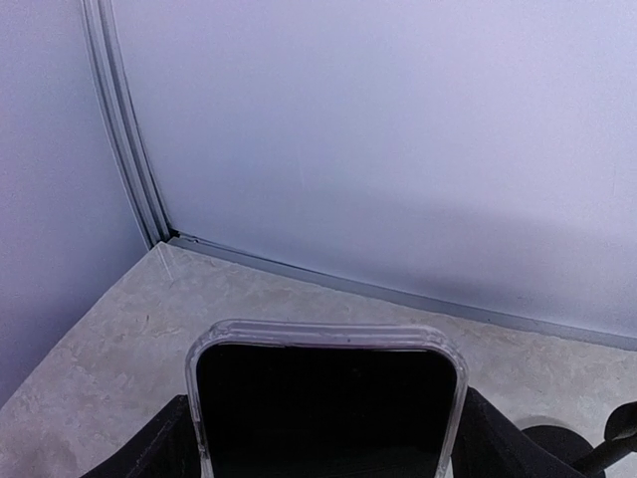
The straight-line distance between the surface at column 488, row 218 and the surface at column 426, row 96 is 0.12 meters.
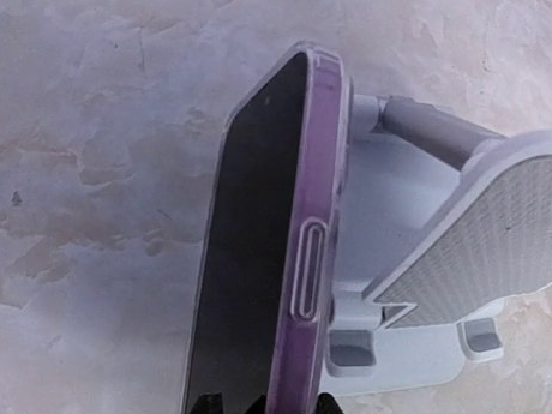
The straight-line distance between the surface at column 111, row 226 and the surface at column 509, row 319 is 0.17 meters.
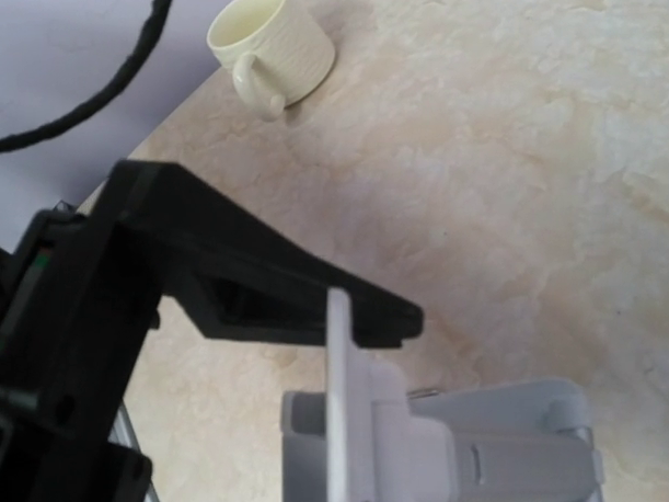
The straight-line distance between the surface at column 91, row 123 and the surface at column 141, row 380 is 0.36 meters.
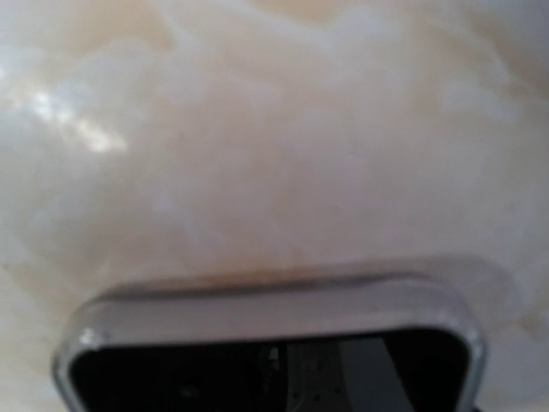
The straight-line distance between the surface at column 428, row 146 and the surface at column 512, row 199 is 0.02 meters.
